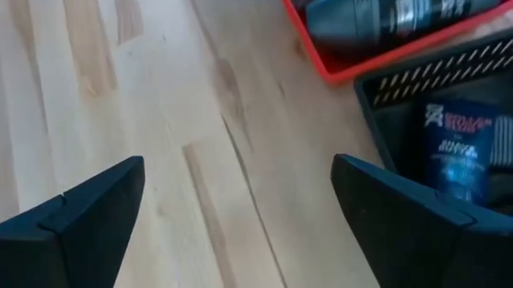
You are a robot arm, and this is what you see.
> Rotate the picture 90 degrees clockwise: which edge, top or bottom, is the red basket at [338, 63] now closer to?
bottom
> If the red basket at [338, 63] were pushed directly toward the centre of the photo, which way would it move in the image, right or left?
left
